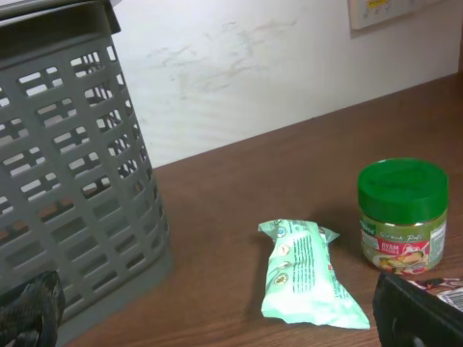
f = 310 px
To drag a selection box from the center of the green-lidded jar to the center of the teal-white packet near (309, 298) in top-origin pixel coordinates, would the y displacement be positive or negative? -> positive
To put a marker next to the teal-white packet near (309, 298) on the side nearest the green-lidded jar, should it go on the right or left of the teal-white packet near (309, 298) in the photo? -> right
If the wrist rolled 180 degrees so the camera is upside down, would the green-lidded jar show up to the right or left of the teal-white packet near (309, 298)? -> left
